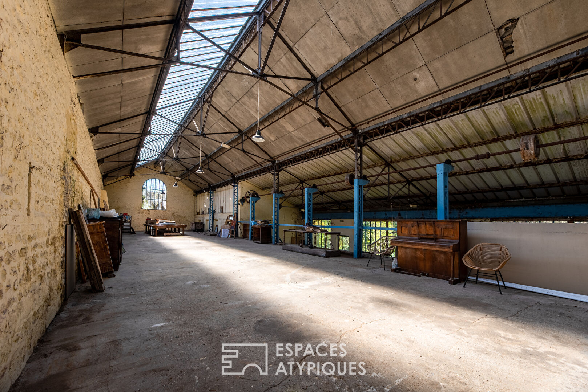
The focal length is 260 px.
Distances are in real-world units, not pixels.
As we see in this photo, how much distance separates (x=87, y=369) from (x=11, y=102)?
7.23 ft

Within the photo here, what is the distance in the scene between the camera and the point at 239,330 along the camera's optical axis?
2799mm

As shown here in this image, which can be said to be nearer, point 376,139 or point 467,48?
point 467,48

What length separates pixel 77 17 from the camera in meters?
3.59

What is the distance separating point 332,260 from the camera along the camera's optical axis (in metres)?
8.02

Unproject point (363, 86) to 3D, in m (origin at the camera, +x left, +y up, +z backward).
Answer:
(-2.01, 3.15, -7.34)

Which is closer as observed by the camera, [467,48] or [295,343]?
[295,343]

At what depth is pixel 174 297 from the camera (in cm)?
398

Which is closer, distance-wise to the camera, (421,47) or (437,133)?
(421,47)

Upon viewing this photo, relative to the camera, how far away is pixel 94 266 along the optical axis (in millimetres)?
4309

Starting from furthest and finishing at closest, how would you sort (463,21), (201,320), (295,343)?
(463,21) → (201,320) → (295,343)

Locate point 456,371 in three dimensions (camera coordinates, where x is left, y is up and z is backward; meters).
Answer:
(-1.33, -1.44, -2.09)

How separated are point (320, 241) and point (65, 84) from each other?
16941 mm

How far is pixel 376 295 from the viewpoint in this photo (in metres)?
4.24

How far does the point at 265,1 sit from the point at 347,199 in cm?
1108

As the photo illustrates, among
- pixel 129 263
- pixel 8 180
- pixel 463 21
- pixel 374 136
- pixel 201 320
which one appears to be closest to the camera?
pixel 8 180

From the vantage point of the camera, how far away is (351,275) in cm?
580

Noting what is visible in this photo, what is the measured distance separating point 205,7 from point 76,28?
118 inches

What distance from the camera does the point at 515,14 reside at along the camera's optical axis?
15.4 feet

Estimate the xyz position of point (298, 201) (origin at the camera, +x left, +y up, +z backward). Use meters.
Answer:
(-0.31, -0.42, -18.86)

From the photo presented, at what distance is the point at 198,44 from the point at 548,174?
1170 centimetres

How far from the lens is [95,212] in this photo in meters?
5.84

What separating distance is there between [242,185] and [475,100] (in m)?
15.0
